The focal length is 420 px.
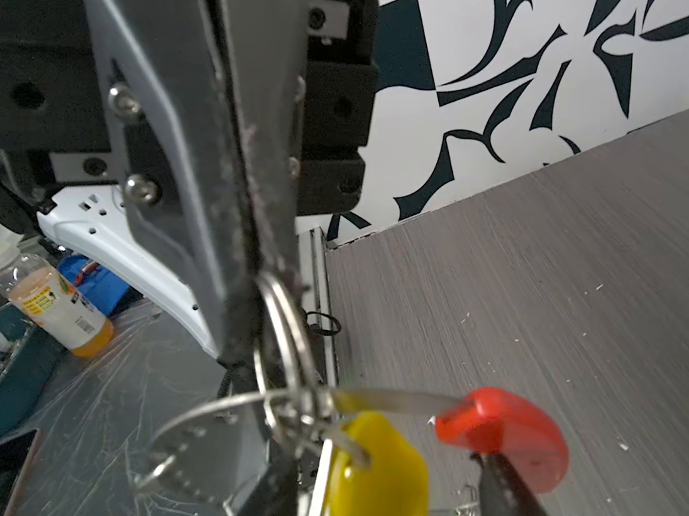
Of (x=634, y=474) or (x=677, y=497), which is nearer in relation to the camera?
(x=677, y=497)

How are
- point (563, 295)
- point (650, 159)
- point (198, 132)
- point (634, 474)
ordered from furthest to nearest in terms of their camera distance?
1. point (650, 159)
2. point (563, 295)
3. point (634, 474)
4. point (198, 132)

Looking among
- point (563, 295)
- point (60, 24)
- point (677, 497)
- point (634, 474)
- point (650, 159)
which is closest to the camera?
point (60, 24)

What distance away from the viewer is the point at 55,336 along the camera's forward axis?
27.50 inches

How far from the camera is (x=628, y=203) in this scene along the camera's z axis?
1.786 feet

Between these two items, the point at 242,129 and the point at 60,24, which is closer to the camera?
the point at 242,129

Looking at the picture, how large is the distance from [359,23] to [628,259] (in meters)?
0.503

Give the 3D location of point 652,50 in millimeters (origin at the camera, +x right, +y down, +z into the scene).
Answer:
(508, -321, 625)

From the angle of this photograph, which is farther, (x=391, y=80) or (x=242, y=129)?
(x=391, y=80)

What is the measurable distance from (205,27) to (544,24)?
0.670 meters

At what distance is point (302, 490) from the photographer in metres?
0.095

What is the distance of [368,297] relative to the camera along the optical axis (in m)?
0.607

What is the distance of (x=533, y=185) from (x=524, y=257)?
0.503ft

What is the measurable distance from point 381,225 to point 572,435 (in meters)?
0.473

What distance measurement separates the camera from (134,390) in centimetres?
64.3

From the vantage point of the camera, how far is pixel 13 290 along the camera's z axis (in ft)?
2.144

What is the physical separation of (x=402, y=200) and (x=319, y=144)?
2.067 ft

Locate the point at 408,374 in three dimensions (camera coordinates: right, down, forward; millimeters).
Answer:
(77, 127, 498)

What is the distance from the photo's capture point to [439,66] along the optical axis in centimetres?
61.7

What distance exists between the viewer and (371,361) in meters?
0.530

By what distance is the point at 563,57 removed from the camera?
62.1cm

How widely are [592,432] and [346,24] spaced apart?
410 millimetres

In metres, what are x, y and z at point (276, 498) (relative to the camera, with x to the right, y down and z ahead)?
(-0.012, 0.042, 0.084)
